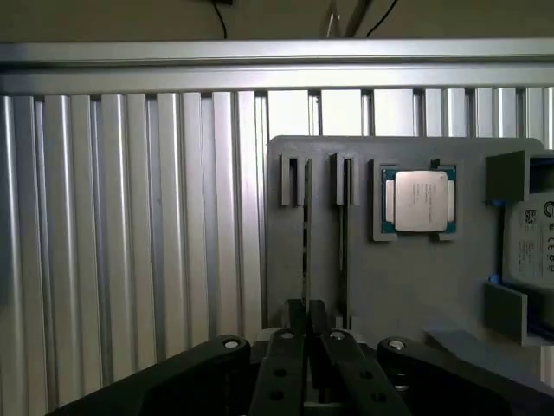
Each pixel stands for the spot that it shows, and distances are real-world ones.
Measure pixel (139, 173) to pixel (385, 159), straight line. ~180 millimetres
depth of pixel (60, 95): ~245 millimetres
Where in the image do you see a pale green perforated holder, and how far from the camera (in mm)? I can't find the pale green perforated holder in this picture.
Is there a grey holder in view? Yes
